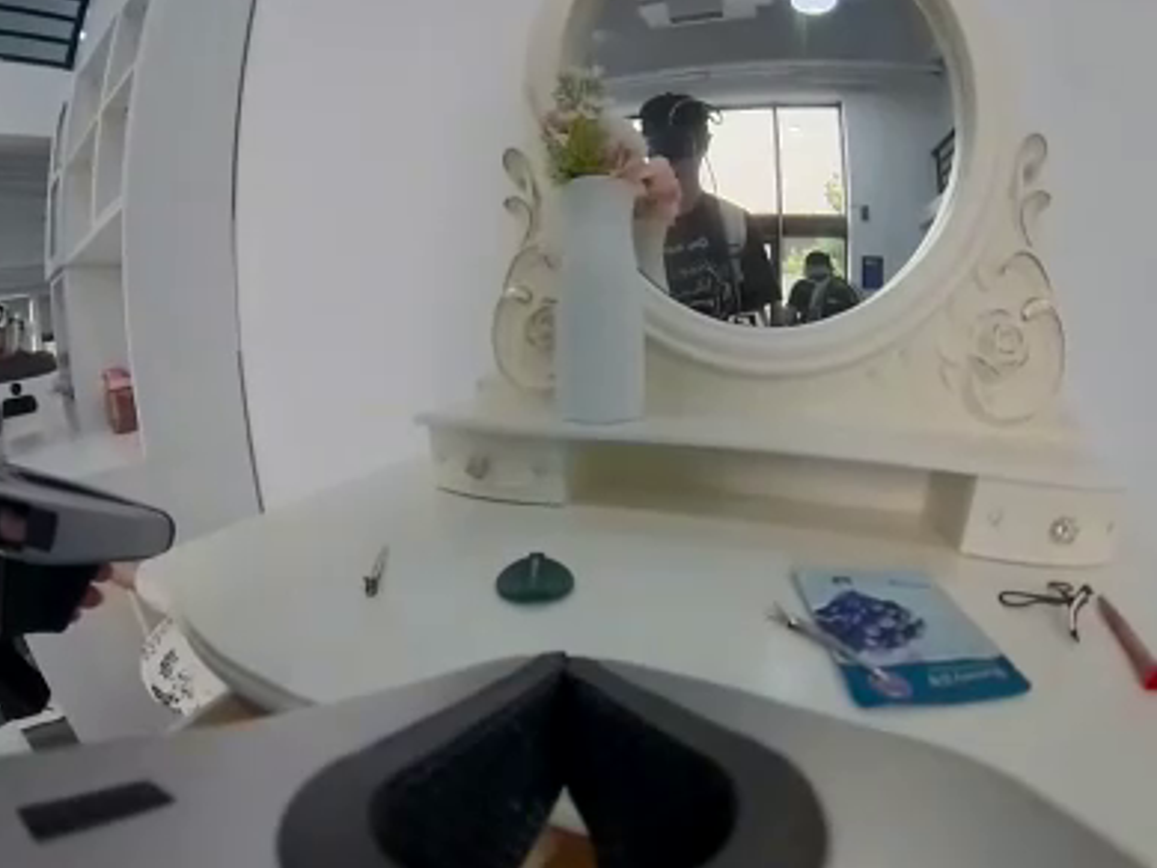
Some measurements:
1. What would the white vase at <602, 301> measure tip to tip, in centimeters? Roughly is fine. Tell me briefly.
Somewhere around 23 cm.
2. need width of the white vase at <602, 301>
(Unit: centimeters) Roughly is fine. Tell me briefly.
Probably around 8 cm.
